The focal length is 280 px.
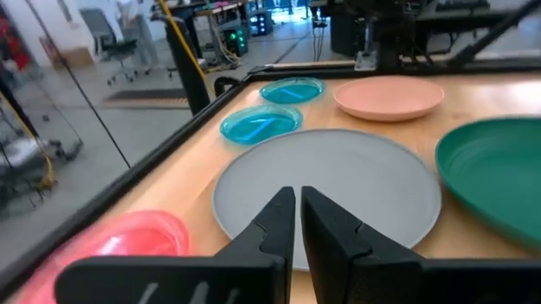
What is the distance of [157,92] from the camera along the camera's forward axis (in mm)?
3952

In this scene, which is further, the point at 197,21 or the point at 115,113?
the point at 197,21

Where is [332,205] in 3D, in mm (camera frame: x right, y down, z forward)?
(19, 17, 86)

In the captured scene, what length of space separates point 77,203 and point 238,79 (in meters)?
1.838

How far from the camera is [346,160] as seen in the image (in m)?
0.394

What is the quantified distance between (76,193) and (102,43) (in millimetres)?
3723

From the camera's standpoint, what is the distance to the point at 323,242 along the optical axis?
0.078 metres

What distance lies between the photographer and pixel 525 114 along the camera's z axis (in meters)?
0.446

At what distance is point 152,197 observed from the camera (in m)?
0.396

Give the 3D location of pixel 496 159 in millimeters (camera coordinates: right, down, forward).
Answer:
(295, 10, 359)

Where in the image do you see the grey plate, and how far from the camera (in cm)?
(339, 181), 35.8 cm

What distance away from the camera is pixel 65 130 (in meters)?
3.172

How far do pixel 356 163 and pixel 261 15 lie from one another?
17.956 ft

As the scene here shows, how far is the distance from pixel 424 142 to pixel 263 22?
542.3cm

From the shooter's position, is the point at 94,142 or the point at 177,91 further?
the point at 177,91

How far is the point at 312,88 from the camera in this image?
66.5 cm

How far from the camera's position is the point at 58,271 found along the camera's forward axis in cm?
30.1
